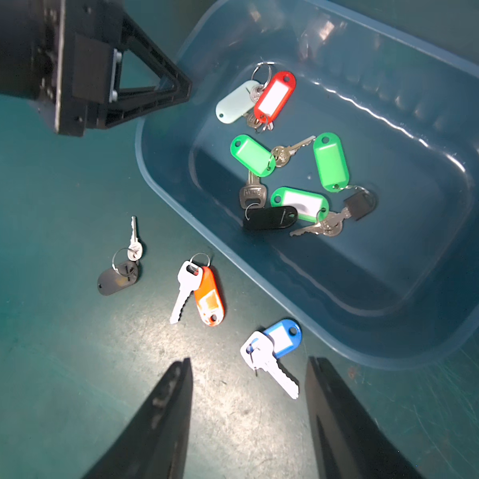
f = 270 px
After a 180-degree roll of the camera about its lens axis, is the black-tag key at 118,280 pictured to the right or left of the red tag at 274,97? right
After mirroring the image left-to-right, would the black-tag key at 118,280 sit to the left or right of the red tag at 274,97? right
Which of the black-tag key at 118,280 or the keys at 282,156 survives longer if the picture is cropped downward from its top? the black-tag key
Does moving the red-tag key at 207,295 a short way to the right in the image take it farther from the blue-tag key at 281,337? no
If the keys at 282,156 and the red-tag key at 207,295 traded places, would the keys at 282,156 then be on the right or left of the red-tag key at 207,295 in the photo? left
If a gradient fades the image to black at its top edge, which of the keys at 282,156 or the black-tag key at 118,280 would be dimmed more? the keys
